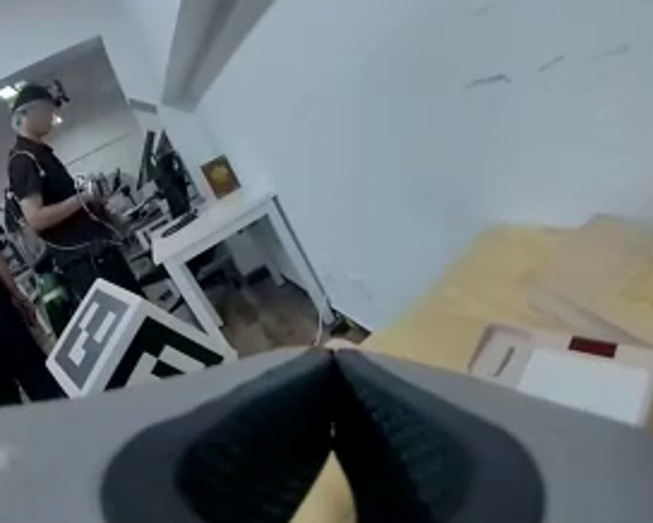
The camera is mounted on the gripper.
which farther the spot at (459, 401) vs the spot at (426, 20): The spot at (426, 20).
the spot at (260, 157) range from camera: 1575 mm.
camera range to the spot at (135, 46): 2173 mm.
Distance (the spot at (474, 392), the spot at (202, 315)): 1766 mm.
